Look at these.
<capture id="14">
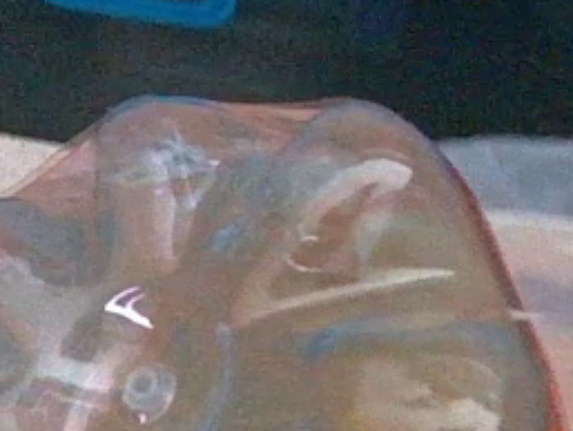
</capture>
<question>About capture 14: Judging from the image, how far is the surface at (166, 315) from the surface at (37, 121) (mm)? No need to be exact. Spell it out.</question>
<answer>five hundred sixty-seven millimetres</answer>
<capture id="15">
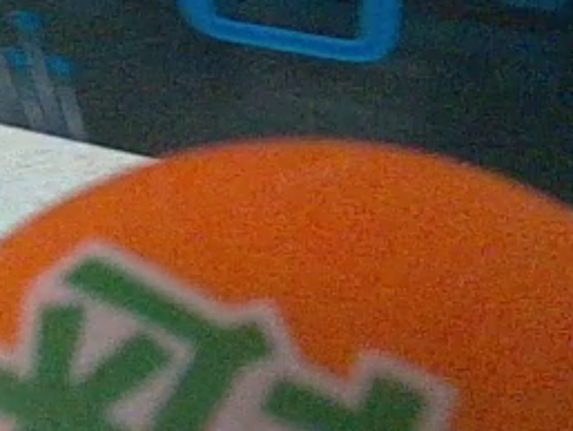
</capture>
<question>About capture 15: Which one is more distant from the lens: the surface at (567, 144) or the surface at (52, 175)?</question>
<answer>the surface at (52, 175)</answer>
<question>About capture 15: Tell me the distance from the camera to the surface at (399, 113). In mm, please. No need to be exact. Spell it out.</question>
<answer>five hundred sixty-eight millimetres</answer>
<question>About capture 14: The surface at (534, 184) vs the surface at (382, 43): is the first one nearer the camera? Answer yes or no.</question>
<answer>yes</answer>
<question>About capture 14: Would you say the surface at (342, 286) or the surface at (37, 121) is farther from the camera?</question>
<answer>the surface at (37, 121)</answer>
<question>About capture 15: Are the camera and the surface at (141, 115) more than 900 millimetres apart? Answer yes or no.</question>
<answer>no</answer>
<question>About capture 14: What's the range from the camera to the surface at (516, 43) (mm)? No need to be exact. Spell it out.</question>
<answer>four hundred ninety-one millimetres</answer>
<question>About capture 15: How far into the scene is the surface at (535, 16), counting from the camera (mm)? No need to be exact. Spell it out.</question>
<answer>four hundred eighty millimetres</answer>
